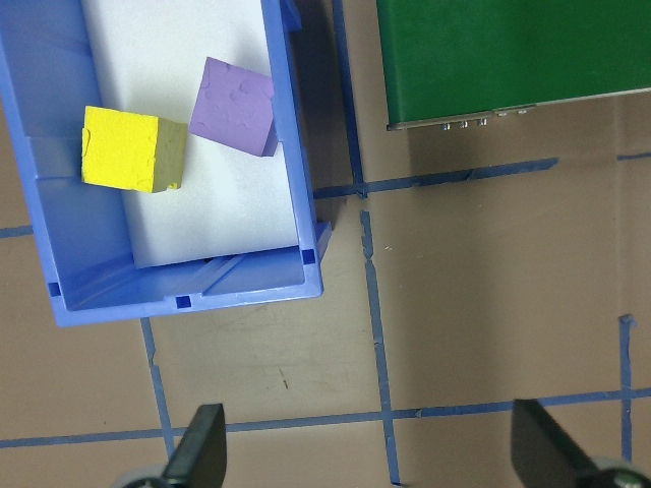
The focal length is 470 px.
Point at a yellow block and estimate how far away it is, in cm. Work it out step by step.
Pixel: (131, 149)
Edges: (82, 144), (184, 159)
Span in the image = √((184 − 82)² + (159 − 144)²) = 103 px
Real span ≈ 8.2 cm
Distance = focal length × real span / span in the image = 470 × 8.2 / 103 = 37.4 cm
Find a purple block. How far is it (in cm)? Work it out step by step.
Pixel: (235, 103)
Edges: (227, 146), (251, 70)
Span in the image = √((251 − 227)² + (146 − 70)²) = 80 px
Real span ≈ 5.9 cm
Distance = focal length × real span / span in the image = 470 × 5.9 / 80 = 34.7 cm
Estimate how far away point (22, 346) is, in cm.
51.0
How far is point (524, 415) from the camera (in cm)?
13.1
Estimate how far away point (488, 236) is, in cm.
44.7
